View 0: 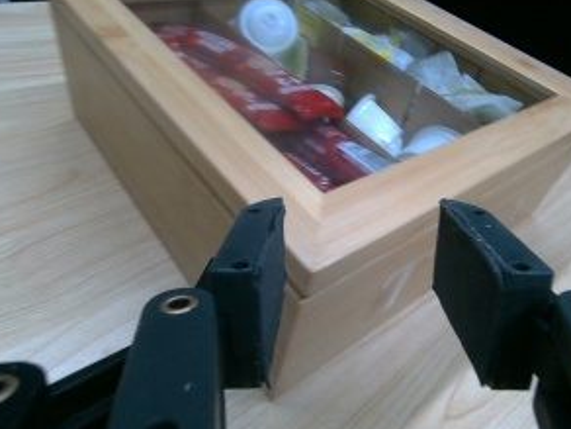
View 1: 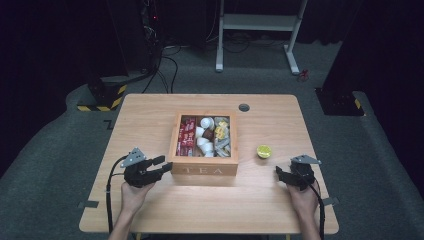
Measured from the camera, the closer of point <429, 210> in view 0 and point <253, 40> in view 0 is point <429, 210> in view 0.
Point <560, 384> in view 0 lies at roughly 6.4 centimetres from the camera.
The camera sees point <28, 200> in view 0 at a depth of 23.4 centimetres.
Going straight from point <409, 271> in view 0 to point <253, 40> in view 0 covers 18.1 centimetres.
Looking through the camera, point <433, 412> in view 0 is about 18.3 centimetres away.
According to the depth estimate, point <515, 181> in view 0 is 19.2 centimetres from the camera.
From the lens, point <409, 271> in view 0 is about 17.9 centimetres away.
